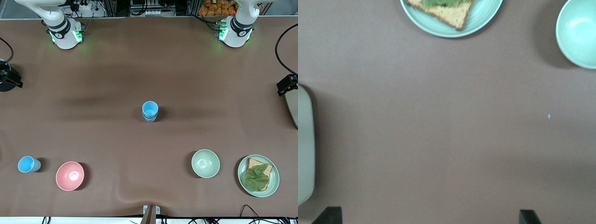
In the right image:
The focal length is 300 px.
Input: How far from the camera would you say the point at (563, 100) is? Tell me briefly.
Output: The estimated depth of the point at (563, 100) from the camera is 0.571 meters.
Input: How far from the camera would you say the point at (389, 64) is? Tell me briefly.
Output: The estimated depth of the point at (389, 64) from the camera is 0.592 meters.
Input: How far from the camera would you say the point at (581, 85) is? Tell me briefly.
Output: The estimated depth of the point at (581, 85) from the camera is 0.565 meters.
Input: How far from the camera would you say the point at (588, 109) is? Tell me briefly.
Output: The estimated depth of the point at (588, 109) from the camera is 0.569 meters.
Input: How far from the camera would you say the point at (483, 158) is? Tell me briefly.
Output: The estimated depth of the point at (483, 158) from the camera is 0.596 meters.
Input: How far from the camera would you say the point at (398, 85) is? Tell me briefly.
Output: The estimated depth of the point at (398, 85) from the camera is 0.595 meters.
